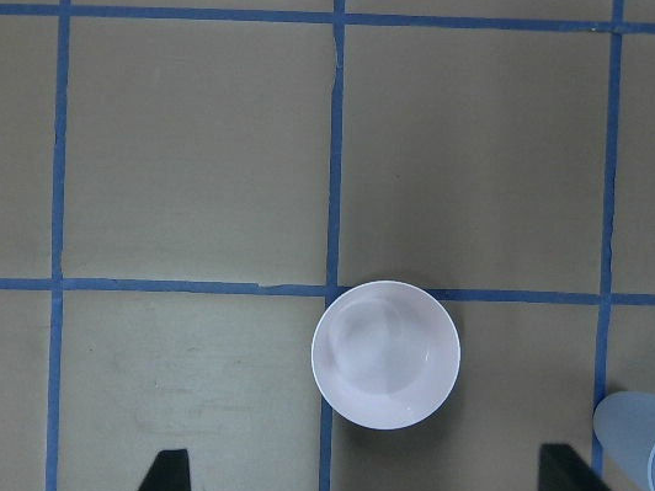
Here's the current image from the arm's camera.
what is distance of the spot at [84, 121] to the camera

49.5 cm.

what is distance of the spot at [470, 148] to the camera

50.3 cm.

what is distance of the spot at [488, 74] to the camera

50.3 cm.

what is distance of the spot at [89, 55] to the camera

49.5 cm.

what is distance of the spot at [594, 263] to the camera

50.5 cm.

